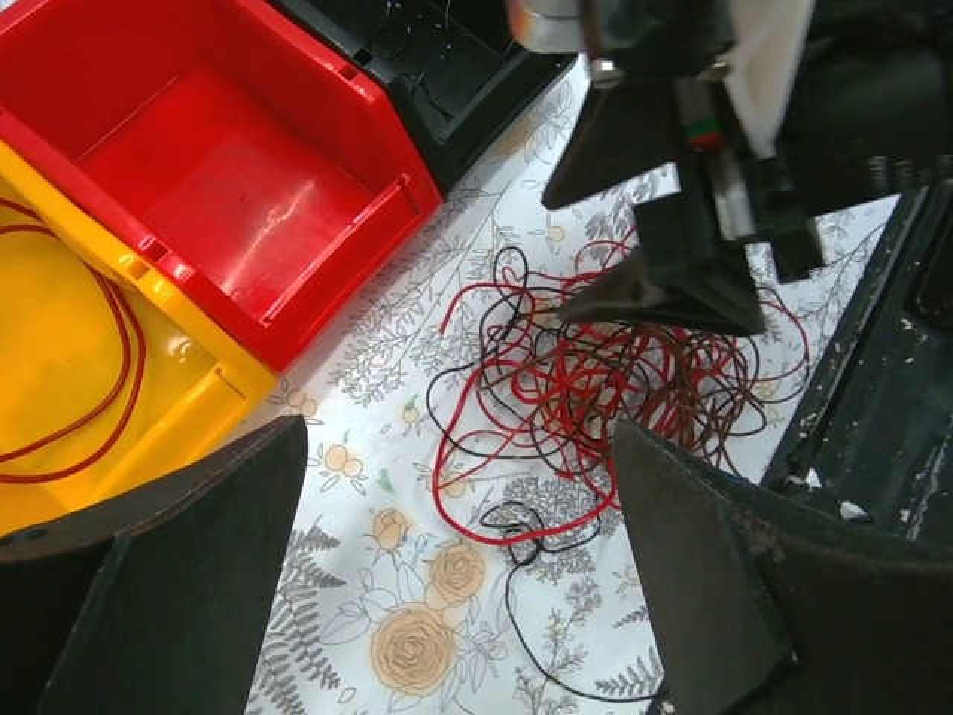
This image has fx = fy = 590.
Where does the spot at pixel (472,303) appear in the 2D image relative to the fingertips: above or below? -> Above.
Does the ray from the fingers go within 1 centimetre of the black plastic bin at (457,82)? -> No.
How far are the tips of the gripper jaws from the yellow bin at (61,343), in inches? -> ~10 inches.
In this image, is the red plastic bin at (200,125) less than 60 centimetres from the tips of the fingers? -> Yes.
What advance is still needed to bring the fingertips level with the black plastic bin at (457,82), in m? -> ~0.27 metres.
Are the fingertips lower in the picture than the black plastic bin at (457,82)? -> Yes.
